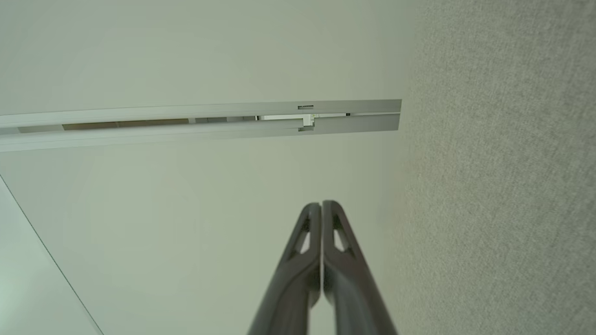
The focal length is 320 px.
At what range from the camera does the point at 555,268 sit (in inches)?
6.00

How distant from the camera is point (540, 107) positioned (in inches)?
6.37

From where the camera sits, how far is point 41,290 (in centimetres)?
93.2

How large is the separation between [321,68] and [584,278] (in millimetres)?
602

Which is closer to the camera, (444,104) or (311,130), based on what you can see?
(444,104)

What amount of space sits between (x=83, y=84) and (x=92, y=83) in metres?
0.02

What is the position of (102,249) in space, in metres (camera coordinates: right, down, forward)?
(-0.525, 0.221, 0.860)

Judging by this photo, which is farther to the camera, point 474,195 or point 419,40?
point 419,40

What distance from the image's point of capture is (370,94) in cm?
70.8

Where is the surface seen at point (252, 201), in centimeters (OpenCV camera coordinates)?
(-11.7, 8.8, 82.2)

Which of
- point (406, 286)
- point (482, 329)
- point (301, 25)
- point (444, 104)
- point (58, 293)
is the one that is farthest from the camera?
point (58, 293)

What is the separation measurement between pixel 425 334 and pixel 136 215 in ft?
2.42

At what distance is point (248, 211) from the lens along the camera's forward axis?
83.7cm

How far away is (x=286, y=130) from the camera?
734 mm

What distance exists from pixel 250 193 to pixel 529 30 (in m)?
0.70

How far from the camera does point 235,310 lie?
3.348 feet

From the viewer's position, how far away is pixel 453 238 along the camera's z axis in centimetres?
25.2

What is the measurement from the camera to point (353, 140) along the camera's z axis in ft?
2.48

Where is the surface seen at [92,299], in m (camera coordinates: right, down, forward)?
(-0.625, 0.400, 0.958)

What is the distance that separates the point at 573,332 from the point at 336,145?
24.94 inches

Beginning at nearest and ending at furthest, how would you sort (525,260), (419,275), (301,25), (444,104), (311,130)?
(525,260) < (444,104) < (419,275) < (301,25) < (311,130)

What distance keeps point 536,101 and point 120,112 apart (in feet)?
2.36

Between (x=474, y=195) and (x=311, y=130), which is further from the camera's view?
(x=311, y=130)
